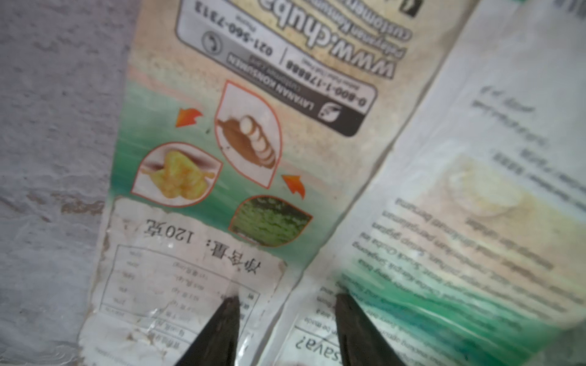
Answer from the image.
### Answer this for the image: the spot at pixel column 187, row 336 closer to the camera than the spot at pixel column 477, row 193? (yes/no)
no

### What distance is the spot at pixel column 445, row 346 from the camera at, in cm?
The z-distance from the camera to the spot at pixel column 445, row 346 is 9.4 cm.

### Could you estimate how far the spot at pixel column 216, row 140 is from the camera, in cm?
In this image, the depth of the spot at pixel column 216, row 140 is roughly 7.5 cm.

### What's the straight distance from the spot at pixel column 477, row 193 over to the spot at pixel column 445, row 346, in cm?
The distance of the spot at pixel column 477, row 193 from the spot at pixel column 445, row 346 is about 7.1 cm.

